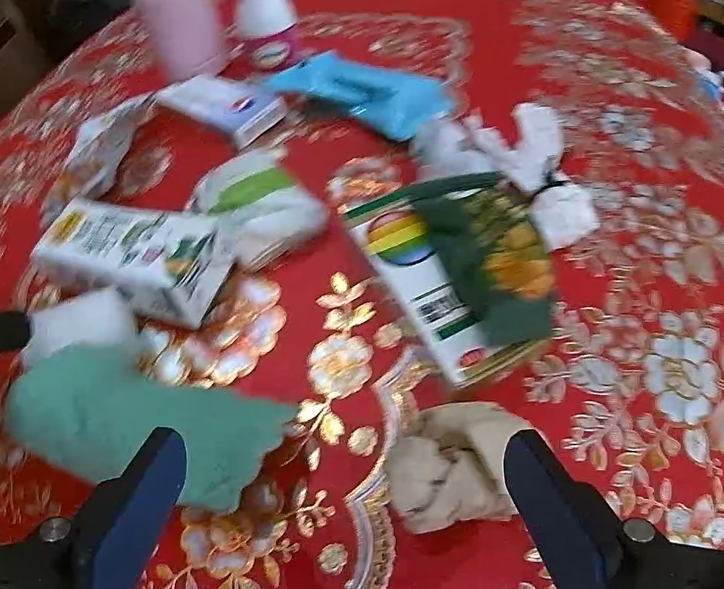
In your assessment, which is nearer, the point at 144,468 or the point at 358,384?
the point at 144,468

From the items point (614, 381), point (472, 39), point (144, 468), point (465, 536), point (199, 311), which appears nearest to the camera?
point (144, 468)

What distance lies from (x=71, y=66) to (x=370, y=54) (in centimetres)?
45.0

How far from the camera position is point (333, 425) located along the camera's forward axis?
198 mm

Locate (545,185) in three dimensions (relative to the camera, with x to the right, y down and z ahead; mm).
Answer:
(104, -62, 238)

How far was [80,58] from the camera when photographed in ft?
1.680

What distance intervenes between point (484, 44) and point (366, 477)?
1.330 ft

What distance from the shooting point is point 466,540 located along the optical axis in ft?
0.538

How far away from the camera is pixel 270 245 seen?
0.245 m

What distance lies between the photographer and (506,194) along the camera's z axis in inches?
7.96

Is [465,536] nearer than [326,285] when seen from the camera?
Yes

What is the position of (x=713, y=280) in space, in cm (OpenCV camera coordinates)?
(22.1, -1.2, 22.3)

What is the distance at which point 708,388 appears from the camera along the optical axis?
187 mm

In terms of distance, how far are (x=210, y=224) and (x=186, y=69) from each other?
245mm

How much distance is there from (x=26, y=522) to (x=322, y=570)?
0.540 feet

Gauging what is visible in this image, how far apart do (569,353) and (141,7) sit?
42.7 cm

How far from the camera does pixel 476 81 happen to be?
13.76 inches

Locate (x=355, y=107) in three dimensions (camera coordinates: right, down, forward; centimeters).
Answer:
(-0.3, -13.7, 31.6)

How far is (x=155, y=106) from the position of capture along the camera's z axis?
375 millimetres

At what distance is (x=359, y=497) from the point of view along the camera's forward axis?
0.587 ft

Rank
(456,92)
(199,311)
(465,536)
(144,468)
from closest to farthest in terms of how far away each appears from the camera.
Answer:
(144,468)
(465,536)
(199,311)
(456,92)

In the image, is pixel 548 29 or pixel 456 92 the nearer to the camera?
pixel 456 92
